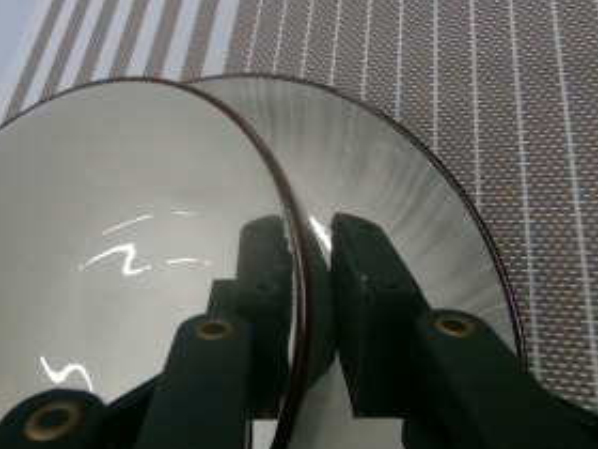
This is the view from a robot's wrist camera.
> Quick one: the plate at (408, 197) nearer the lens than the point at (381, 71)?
yep
